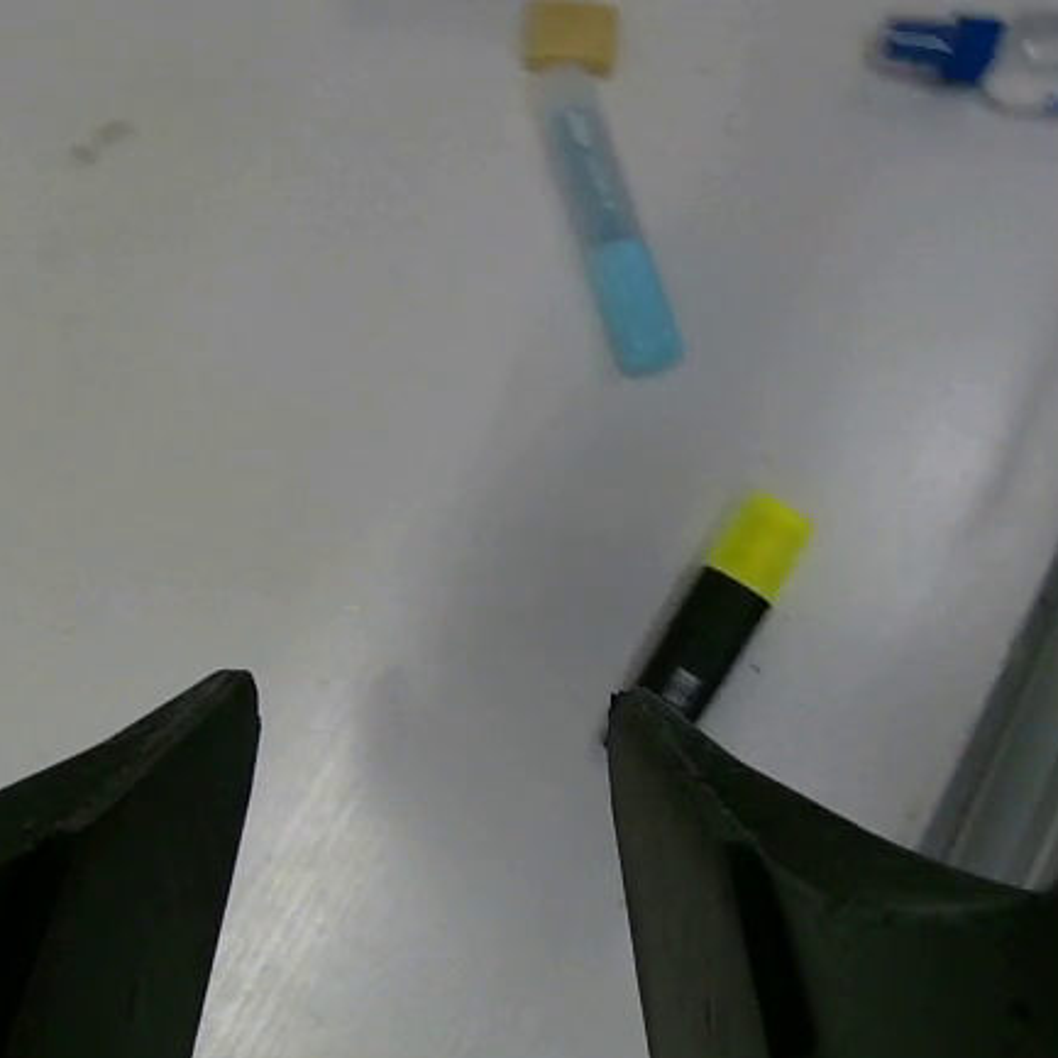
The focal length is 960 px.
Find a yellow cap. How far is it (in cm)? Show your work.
Position in the image: (756, 550)
Endpoints: (740, 579), (782, 505)
Apparent span = √((782 − 740)² + (579 − 505)²) = 85 px
Actual span ≈ 3.0 cm
Depth = focal length × actual span ÷ apparent span = 960 × 3.0 ÷ 85 = 33.9 cm
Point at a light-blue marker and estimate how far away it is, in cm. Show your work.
Position in the image: (621, 269)
Endpoints: (554, 67), (656, 373)
Apparent span = √((656 − 554)² + (373 − 67)²) = 323 px
Actual span ≈ 12.4 cm
Depth = focal length × actual span ÷ apparent span = 960 × 12.4 ÷ 323 = 36.9 cm
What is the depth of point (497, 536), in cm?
34.6
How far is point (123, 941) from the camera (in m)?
0.095
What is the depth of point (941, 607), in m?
0.346
